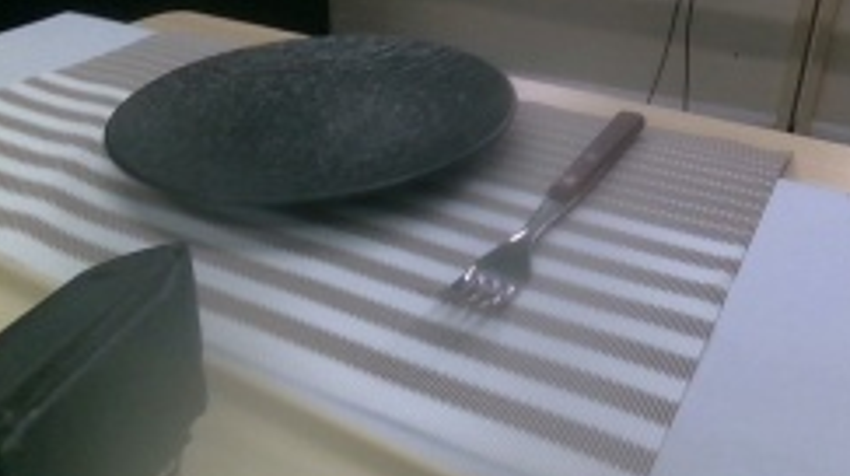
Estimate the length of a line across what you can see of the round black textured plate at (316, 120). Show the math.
Real size: about 20.1 cm
Edges: (110, 148), (512, 91)
Size in pixels = sqrt((512 - 110)^2 + (148 - 91)^2) = 406 px
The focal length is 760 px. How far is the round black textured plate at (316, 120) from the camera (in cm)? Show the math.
Depth = focal length * real size / size in pixels = 760 * 20.1 / 406 = 37.6 cm
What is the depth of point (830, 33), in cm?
138.0
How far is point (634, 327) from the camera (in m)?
0.277
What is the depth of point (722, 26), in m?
1.445
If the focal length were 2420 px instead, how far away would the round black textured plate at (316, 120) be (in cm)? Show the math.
Depth = focal length * real size / size in pixels = 2420 * 20.1 / 406 = 119.8 cm
